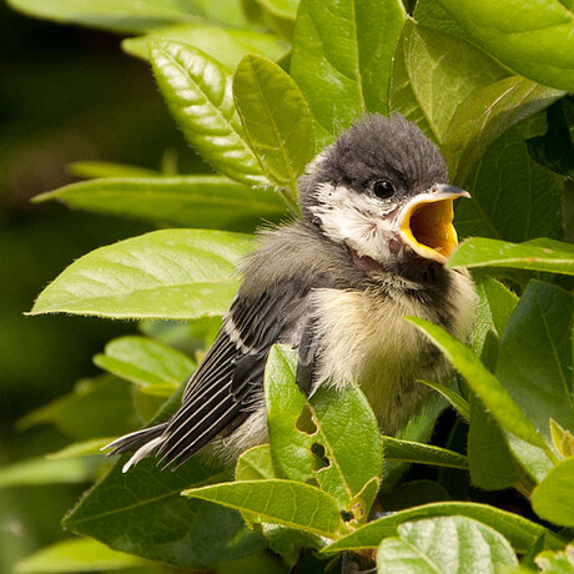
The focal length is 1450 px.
Camera-wise, the surface at (x=545, y=451) or the surface at (x=355, y=214), which is closer? Answer: surface at (x=545, y=451)
Tell me how far into the scene the bird at pixel (x=335, y=296) sits, measured from the camera. (in cm) Digits only. Answer: 32.3
depth from camera for the green leaf at pixel (x=176, y=201)
(in cm) Digits only. Answer: 34.1
Estimate depth: the surface at (x=393, y=332). (in cm) Digits only. Answer: 31.7
64 cm: is the surface at (x=421, y=453) farther than that from the camera? Answer: no
